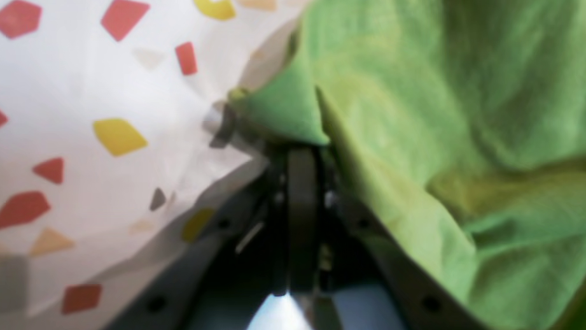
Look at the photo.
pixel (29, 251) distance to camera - 0.09 metres
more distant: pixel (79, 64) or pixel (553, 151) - Pixel (553, 151)
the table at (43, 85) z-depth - 0.09 metres
